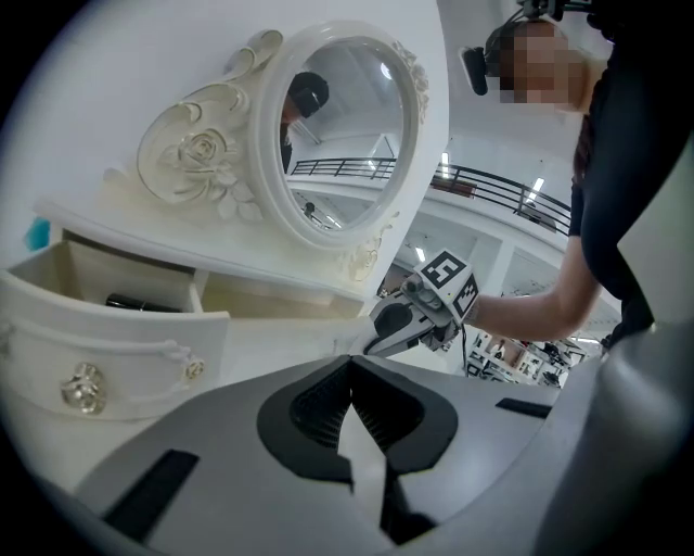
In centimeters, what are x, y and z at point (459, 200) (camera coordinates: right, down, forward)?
(181.3, -125.1, 223.7)

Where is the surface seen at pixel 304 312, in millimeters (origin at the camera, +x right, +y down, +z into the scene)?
(-100, 81, 365)

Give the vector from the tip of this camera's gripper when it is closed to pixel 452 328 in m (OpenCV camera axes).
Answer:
(0.149, 0.024, 0.106)

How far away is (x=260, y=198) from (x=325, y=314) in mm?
307

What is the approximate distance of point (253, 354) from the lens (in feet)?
0.545

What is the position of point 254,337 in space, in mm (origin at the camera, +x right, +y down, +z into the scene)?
(-126, 81, 197)

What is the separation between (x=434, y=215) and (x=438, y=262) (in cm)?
288.2

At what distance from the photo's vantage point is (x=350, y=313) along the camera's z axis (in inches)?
18.26

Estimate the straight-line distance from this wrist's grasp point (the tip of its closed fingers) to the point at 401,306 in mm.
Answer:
165

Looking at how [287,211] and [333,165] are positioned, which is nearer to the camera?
[287,211]

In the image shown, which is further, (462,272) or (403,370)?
(462,272)

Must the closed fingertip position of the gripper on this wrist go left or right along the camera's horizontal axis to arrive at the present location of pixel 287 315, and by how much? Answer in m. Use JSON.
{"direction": "left", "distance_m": 0.127}

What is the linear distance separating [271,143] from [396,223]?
500 mm

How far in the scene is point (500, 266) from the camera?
6.296ft

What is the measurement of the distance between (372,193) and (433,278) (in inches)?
143.22

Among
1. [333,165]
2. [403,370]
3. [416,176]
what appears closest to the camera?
[403,370]

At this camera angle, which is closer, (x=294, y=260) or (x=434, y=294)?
(x=434, y=294)

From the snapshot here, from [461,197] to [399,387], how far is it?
3.147 meters

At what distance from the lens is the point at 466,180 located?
243.8 centimetres

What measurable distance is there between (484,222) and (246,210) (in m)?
2.963

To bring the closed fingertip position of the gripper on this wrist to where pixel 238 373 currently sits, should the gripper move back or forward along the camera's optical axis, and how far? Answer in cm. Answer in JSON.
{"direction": "forward", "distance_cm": 2.1}

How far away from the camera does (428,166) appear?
2.304 feet

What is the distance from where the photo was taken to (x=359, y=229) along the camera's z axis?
0.479 m

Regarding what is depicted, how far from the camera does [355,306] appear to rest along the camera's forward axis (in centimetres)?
46.1

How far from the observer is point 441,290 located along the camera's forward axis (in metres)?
0.203

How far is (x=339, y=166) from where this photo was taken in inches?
175.40

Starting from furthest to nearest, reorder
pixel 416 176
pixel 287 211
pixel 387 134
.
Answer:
pixel 387 134 → pixel 416 176 → pixel 287 211
